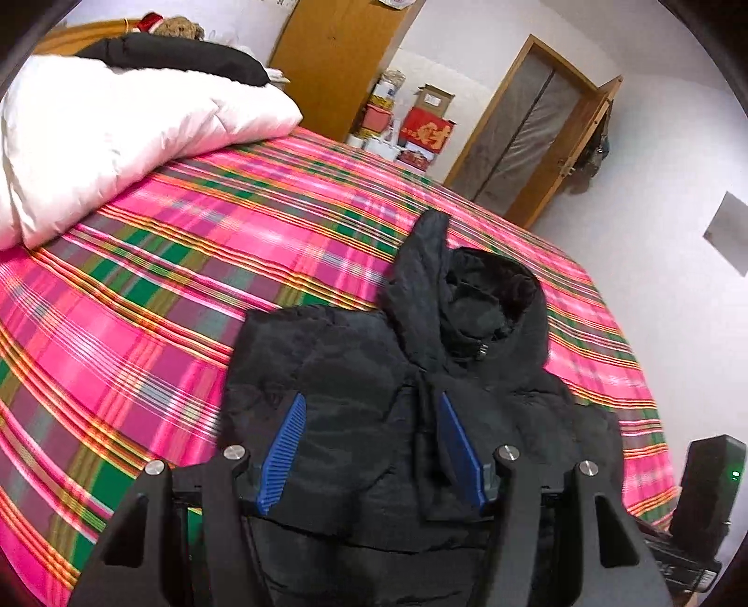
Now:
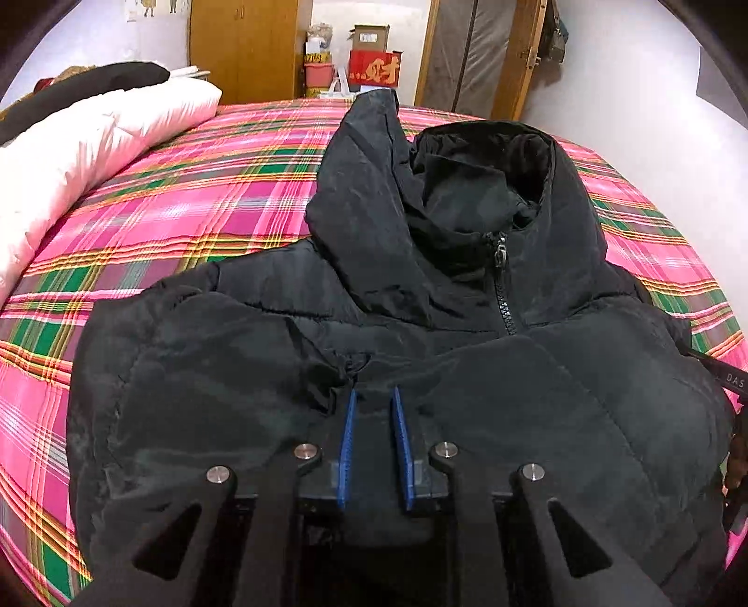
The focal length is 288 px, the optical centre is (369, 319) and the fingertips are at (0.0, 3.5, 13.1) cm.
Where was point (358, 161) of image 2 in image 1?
[420, 272]
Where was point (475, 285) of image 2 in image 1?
[462, 365]
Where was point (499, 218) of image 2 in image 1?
[488, 329]
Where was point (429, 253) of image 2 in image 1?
[444, 341]
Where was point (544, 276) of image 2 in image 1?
[502, 370]
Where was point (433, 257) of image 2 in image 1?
[446, 344]
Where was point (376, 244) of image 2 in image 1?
[422, 328]
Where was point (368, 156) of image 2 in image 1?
[427, 270]
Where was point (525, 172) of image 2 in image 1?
[514, 300]
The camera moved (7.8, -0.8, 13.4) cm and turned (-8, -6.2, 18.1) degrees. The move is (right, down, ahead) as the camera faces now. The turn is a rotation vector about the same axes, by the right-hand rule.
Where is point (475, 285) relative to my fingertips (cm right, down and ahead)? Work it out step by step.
Same point in image 1: (462, 365)
Lens distortion: too large to triangulate
Depth by eye ≈ 17.3 cm
Right of the camera ≈ 6.7 cm
Down from the camera ≈ -2.2 cm
From the fingertips = (right, down, depth) - fingertips = (6.7, -2.2, 17.3) - (0.0, 3.5, 13.1) = (6.7, -5.7, 4.2) cm
Between the fingers? no
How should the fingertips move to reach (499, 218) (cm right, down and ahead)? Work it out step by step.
Same point in image 1: (488, 329)
Lens distortion: too large to triangulate
Depth by eye ≈ 19.3 cm
Right of the camera ≈ 9.9 cm
Down from the camera ≈ -7.7 cm
From the fingertips = (right, down, depth) - fingertips = (9.9, -7.7, 19.3) - (0.0, 3.5, 13.1) = (9.9, -11.2, 6.2) cm
Between the fingers? no
